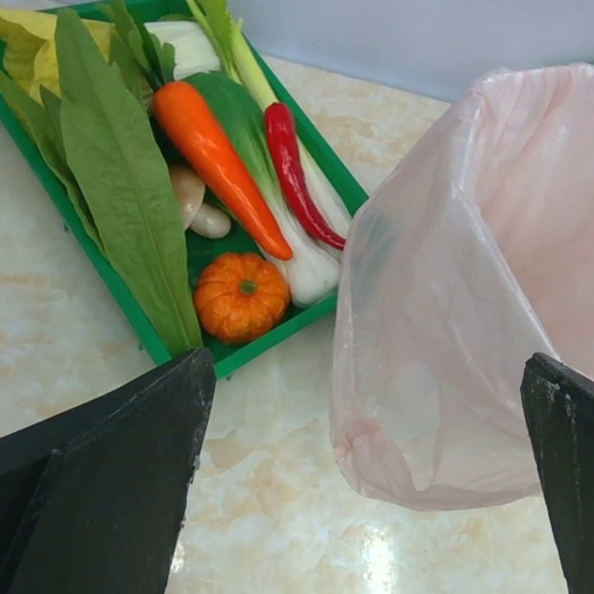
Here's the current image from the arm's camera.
Operator: Which one, the red chili at pixel column 282, row 142 or the carrot, is not the rightmost of the two?
A. the carrot
B. the red chili
Robot: A
Operator: A person faces the camera. To push the red chili at pixel column 282, row 142 toward the carrot, which way should they slide it, their left or right?
A. left
B. right
Robot: B
